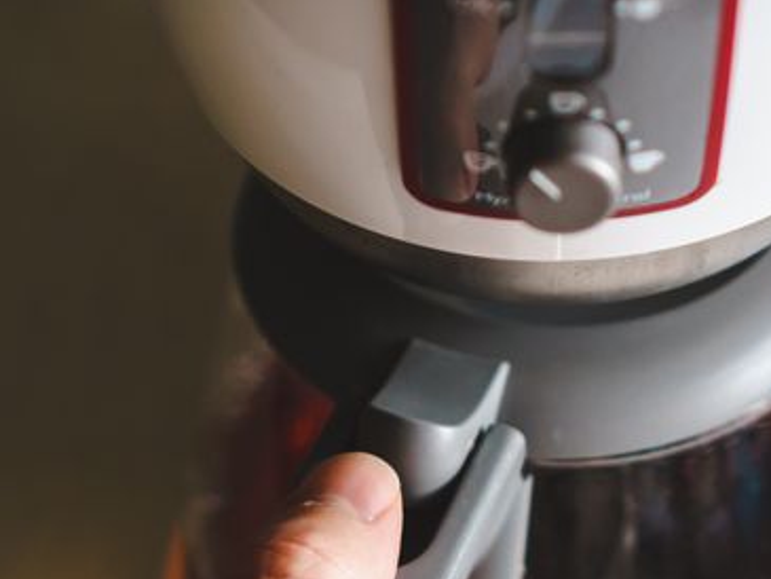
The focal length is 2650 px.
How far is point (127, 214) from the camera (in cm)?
71.6
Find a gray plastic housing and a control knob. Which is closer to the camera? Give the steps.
Gray plastic housing: at (567, 347), depth ≈ 50.9 cm
Control knob: at (565, 172), depth ≈ 43.6 cm
Depths: 43.6 < 50.9
Closer: control knob
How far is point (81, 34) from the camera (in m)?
0.726
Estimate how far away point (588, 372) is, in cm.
50.6
